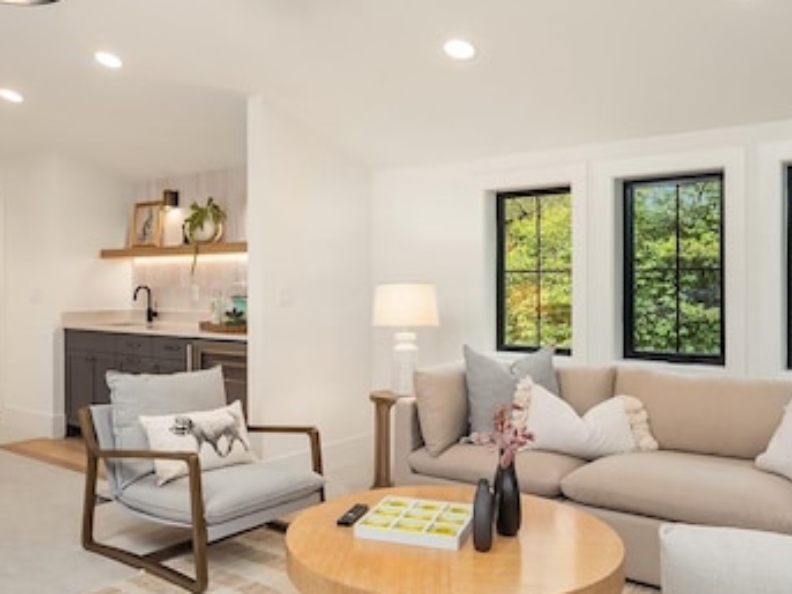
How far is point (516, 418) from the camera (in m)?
2.45
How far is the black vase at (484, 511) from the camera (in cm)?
234.0
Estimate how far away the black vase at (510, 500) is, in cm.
246.7
